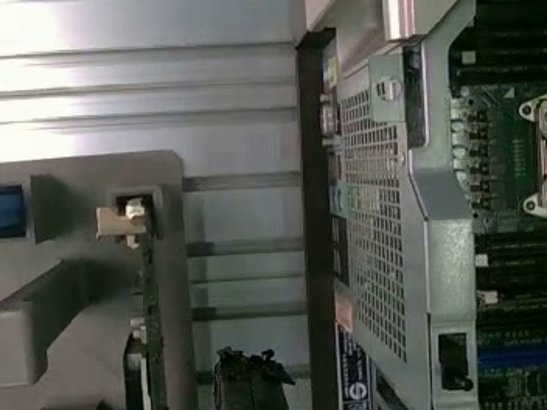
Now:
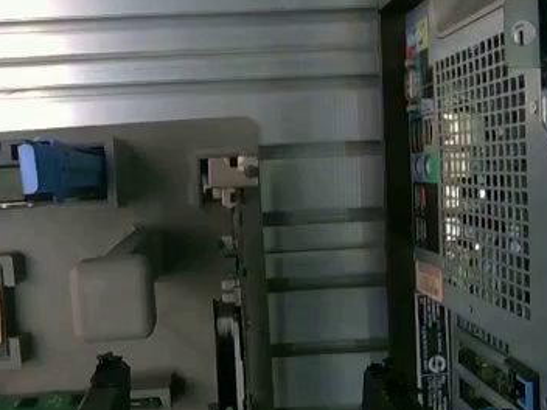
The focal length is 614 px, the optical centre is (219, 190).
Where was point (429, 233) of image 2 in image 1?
[342, 266]
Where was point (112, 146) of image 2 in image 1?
[29, 185]
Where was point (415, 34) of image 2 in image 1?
[328, 71]
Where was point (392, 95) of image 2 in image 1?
[309, 130]
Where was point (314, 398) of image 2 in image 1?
out of view
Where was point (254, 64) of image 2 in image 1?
[176, 98]
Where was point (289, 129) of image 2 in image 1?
[212, 162]
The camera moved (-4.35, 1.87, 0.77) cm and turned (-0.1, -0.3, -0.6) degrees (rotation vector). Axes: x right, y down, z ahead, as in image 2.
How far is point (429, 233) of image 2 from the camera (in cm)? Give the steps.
Same point in image 1: (342, 266)
Lens distortion: small
Without the rotation = (342, 266) rotated by (0.1, 0.3, 0.6) degrees = (345, 266)
Shift in x = 345 - 429 = -84 px
Pixels from centre = 345 - 219 = 126 px
Depth = (focal length · move right - pixels from centre · move ahead) / shift = (614 · (-4.35) - 126 · 0.77) / (-84) = (-2670.9 - 97.02) / (-84) = -2767.92 / (-84) = 33.0 cm
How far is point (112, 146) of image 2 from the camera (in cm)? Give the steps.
Same point in image 1: (29, 185)
Lens distortion: small
Without the rotation = (29, 185) rotated by (0.1, 0.3, 0.6) degrees = (33, 182)
Shift in x = 33 - 112 = -79 px
Pixels from centre = 33 - 219 = -186 px
Depth = (focal length · move right - pixels from centre · move ahead) / shift = (614 · (-4.35) - (-186) · 0.77) / (-79) = (-2670.9 - (-143.22)) / (-79) = -2527.68 / (-79) = 32.0 cm
